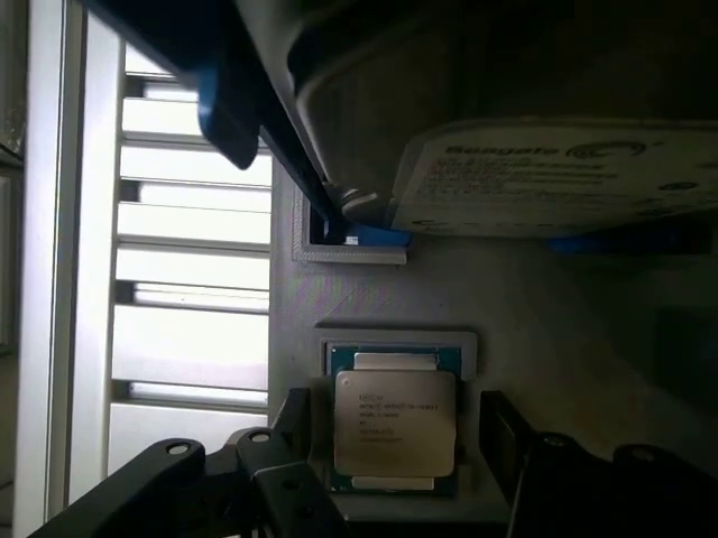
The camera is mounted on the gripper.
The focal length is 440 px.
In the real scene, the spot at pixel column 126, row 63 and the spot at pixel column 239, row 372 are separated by 0.129 m, point to point.
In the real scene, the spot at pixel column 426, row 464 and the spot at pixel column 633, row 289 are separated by 0.099 m, point to point.
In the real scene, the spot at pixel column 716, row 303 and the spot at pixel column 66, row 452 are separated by 0.260 m, point to point.
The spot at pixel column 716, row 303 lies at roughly 0.160 m from the camera.
